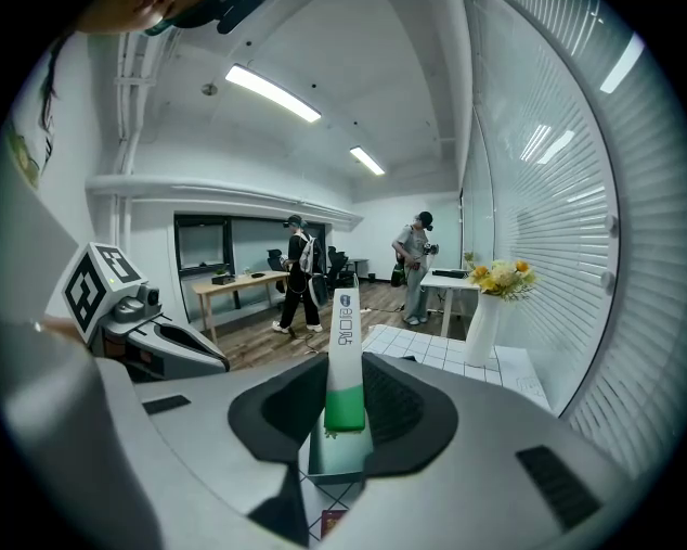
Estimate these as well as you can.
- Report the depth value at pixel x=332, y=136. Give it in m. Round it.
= 2.7
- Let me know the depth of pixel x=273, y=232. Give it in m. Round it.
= 3.4
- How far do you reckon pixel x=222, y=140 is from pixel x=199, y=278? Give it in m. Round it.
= 2.3
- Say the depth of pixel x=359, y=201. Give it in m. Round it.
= 4.9
